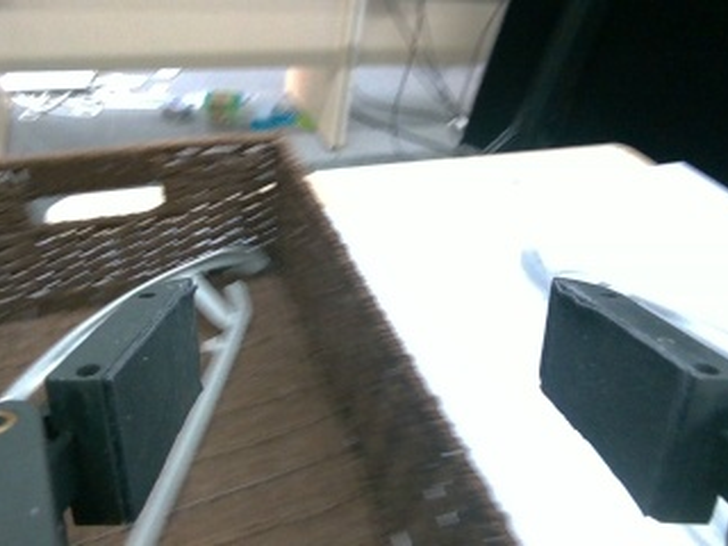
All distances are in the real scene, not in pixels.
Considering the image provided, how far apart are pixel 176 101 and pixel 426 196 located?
1830 mm

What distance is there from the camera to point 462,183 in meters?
0.62

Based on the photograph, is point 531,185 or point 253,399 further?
point 531,185

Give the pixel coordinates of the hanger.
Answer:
(224,326)

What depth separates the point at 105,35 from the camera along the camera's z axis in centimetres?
139.8

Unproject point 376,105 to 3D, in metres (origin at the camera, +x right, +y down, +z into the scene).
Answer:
(0.055, -0.777, 2.302)

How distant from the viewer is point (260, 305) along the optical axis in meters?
0.39

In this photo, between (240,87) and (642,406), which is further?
(240,87)

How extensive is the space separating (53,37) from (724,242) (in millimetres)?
1631

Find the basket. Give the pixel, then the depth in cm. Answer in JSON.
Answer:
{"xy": [351, 342], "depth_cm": 28.4}

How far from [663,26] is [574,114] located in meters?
0.32

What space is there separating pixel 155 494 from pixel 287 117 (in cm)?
199.4

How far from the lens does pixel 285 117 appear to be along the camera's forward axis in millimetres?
2085

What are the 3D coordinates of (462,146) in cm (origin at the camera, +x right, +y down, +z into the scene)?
(34.7, -44.7, 177.4)

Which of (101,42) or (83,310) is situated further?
(101,42)

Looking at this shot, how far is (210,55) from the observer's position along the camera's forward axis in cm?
156.3

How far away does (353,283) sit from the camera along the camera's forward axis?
0.27 m

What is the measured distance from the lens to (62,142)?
1733 mm

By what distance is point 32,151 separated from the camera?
165.8 cm
